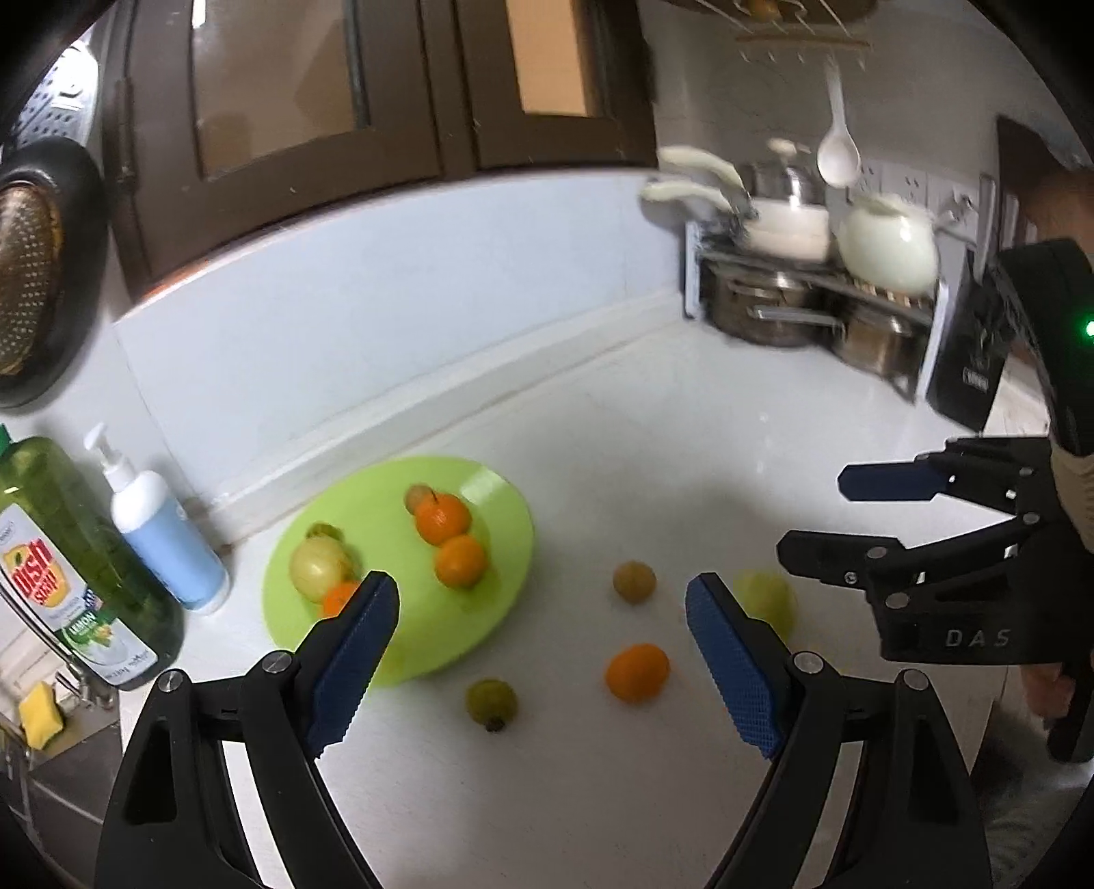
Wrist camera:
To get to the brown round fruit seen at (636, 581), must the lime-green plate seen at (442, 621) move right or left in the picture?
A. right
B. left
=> A.
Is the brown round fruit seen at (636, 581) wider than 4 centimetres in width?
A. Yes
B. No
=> B.
